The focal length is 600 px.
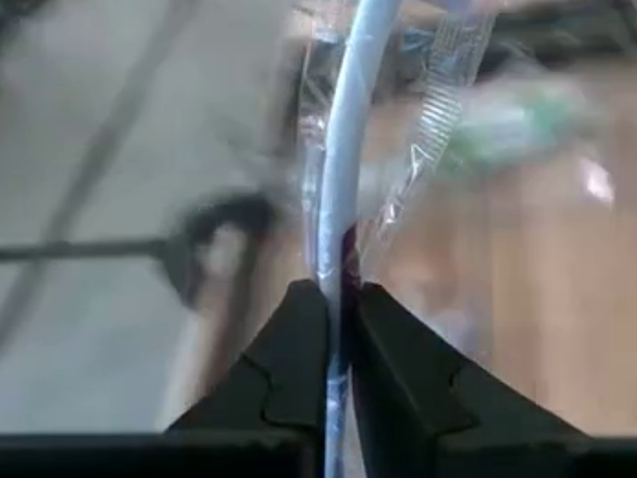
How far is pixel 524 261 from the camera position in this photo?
14.81 inches

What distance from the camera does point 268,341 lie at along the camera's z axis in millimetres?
82

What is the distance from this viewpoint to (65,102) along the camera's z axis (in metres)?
2.670

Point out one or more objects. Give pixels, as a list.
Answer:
- clear wrapper [380,87]

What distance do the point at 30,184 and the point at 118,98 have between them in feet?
1.748

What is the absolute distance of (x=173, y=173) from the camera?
2.032 m

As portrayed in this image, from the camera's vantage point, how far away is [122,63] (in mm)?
2726

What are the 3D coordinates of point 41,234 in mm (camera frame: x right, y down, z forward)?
(-985, -17, 2061)

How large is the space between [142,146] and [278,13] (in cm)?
85.0

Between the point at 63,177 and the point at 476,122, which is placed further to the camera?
the point at 63,177

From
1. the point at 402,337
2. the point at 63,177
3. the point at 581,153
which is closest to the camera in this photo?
the point at 402,337

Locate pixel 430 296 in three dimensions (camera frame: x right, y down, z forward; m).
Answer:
(0.070, 0.036, 0.382)

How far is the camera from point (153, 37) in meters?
2.795

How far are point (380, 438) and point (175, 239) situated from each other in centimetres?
36.6

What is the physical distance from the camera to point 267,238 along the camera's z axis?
0.446 m

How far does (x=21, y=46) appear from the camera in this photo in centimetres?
327.8

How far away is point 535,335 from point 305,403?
30.8 cm

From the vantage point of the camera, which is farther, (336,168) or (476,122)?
(476,122)
